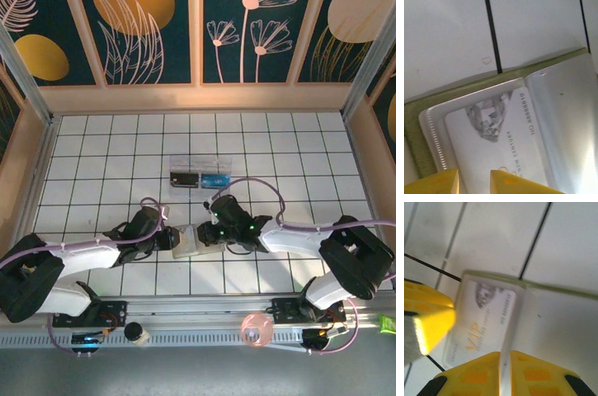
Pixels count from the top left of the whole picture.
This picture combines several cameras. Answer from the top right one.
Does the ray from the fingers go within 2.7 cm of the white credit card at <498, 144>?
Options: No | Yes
Yes
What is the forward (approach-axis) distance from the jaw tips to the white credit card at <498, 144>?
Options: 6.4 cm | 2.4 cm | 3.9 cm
2.4 cm
